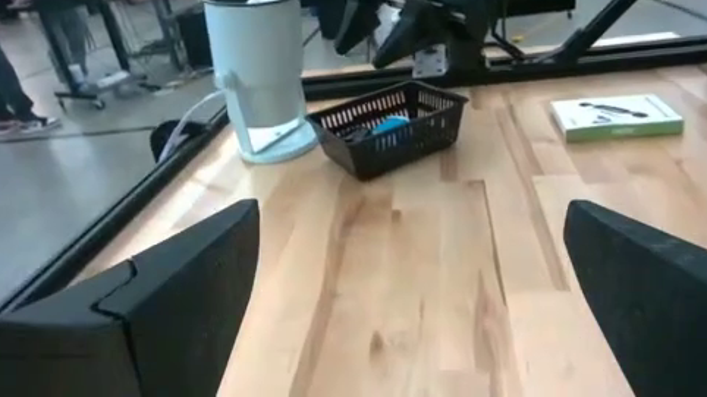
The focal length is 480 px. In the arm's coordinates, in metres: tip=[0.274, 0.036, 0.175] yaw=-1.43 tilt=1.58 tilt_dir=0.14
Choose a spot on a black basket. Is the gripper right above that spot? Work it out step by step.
Black basket: at (370, 156)
Going straight down, the gripper lands: below the image
Offset right in the image ≈ -0.032 m
Offset up in the image ≈ 0.355 m
Image right, in the arm's axes = (cos(yaw), sin(yaw)) = (cos(-1.43), sin(-1.43)) = (0.140, -0.990)
Image up, in the arm's axes = (-sin(yaw), cos(yaw)) = (0.990, 0.140)
Move = offset right * image right + offset up * image up = -0.032 * (0.140, -0.990) + 0.355 * (0.990, 0.140) = (0.347, 0.081) m
Target = tip + move = (0.274, 0.036) + (0.347, 0.081) = (0.621, 0.117) m
Length of the move = sqrt(0.347^2 + 0.081^2) = 0.356 m
Lined up (within 0.02 m)? 0.356 >= 0.02, so no
